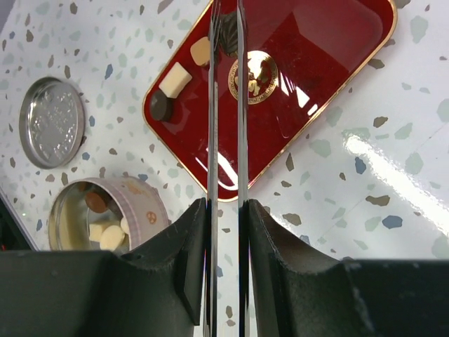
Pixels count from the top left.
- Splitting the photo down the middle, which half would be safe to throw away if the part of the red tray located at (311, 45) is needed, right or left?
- left
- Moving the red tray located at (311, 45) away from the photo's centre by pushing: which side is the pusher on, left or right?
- left
